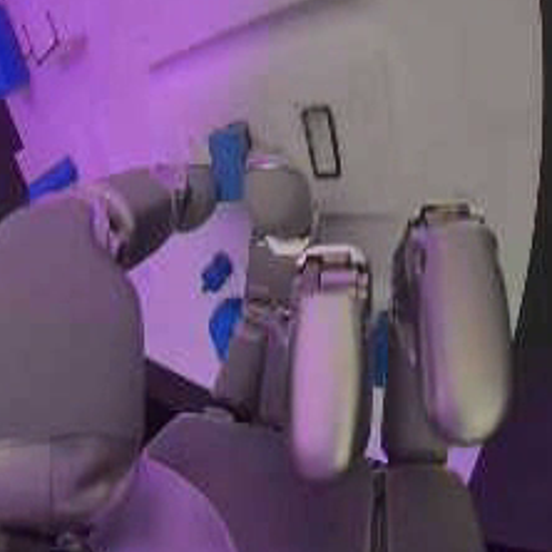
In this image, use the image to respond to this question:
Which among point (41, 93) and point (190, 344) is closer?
point (41, 93)

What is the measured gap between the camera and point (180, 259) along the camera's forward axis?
0.725ft

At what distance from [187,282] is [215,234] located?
54 millimetres

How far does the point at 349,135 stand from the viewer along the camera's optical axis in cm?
11.8

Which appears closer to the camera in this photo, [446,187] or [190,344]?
[446,187]

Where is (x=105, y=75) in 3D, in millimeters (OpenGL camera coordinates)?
(-94, 91, -159)

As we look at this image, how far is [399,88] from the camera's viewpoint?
106 millimetres

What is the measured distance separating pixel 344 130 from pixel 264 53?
38 mm

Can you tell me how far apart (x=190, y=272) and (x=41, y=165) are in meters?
0.177

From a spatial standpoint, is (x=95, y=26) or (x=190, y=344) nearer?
(x=95, y=26)

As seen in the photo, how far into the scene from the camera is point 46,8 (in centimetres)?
12.9

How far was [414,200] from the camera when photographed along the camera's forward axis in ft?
0.412

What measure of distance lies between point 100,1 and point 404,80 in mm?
145

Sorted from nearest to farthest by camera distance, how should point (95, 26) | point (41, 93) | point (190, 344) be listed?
point (95, 26) < point (41, 93) < point (190, 344)

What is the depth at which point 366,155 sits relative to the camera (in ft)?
0.392

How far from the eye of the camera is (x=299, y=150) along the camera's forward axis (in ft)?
0.424

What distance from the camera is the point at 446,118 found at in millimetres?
104

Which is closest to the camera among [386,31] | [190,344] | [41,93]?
[386,31]

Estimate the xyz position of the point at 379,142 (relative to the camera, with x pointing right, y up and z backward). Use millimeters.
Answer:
(38, 37, -115)

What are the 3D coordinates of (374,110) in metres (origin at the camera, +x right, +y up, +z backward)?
(0.035, 0.044, -0.110)

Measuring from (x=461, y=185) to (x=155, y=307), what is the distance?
0.242 m

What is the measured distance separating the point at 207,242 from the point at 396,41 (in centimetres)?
13.7

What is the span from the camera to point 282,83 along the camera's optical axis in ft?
0.386
